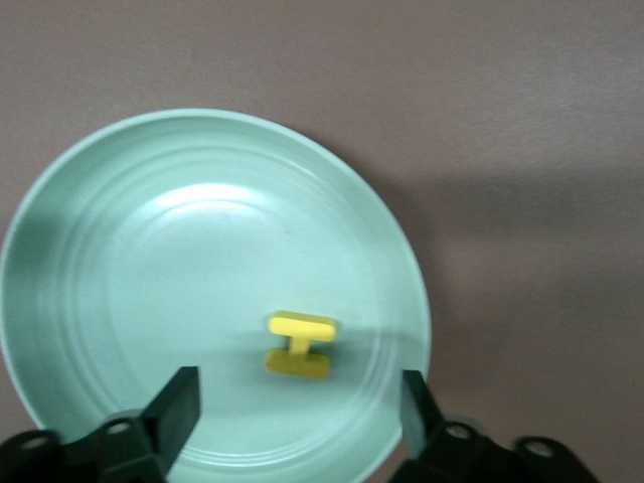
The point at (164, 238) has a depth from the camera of 19.4 cm.
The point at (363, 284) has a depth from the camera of 18.8 cm.
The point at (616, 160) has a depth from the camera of 18.0 cm.
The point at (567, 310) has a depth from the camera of 19.3 cm.
